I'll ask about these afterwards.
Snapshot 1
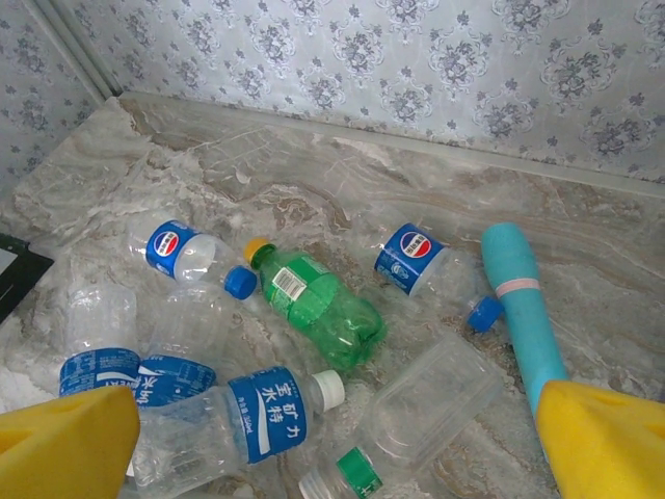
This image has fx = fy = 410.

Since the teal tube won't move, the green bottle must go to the right in the image to meet it.
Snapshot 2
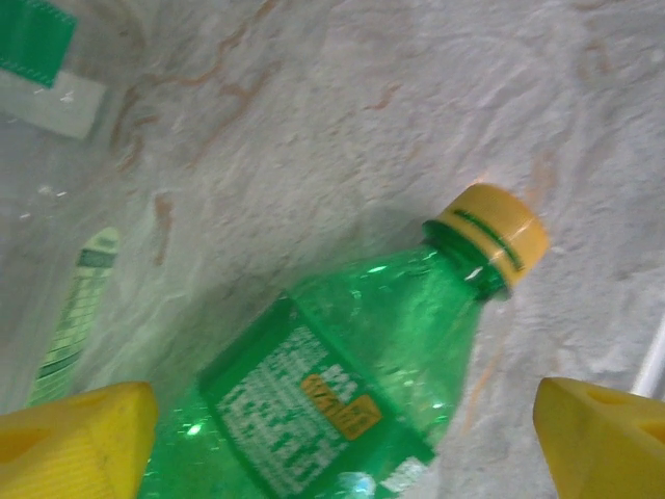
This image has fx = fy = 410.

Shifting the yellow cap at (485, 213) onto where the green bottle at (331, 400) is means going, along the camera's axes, 4.3 centimeters to the left, 4.6 centimeters down and 1.5 centimeters back.
